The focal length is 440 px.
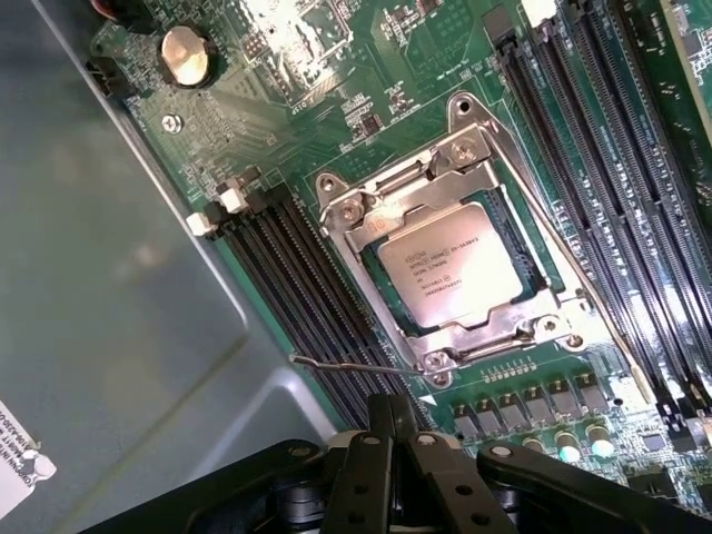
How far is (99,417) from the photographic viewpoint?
0.428 ft

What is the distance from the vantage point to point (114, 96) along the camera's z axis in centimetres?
17.3

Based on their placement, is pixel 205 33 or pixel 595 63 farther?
pixel 205 33

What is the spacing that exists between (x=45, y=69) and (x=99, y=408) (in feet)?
0.410

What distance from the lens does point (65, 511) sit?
4.50 inches

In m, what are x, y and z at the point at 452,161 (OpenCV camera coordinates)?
(0.032, -0.037, 0.146)

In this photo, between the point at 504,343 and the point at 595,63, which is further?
the point at 504,343

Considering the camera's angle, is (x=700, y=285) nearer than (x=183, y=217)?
Yes

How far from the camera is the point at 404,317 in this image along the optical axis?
17.8cm

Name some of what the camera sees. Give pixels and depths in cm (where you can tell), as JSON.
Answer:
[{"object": "green motherboard", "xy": [334, 112], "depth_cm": 15.6}, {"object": "round coin battery", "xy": [185, 57], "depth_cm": 16.0}, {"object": "thin wire lever", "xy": [345, 366]}]

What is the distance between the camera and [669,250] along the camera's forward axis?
138 millimetres

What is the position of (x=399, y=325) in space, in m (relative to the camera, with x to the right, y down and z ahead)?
(0.018, 0.022, 0.179)

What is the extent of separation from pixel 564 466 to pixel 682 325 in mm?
88

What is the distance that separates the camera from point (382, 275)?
17.5 centimetres

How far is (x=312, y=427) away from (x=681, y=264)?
167 mm

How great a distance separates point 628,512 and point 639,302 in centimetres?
9.4

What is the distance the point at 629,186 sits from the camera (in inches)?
5.31

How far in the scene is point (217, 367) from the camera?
0.574 ft
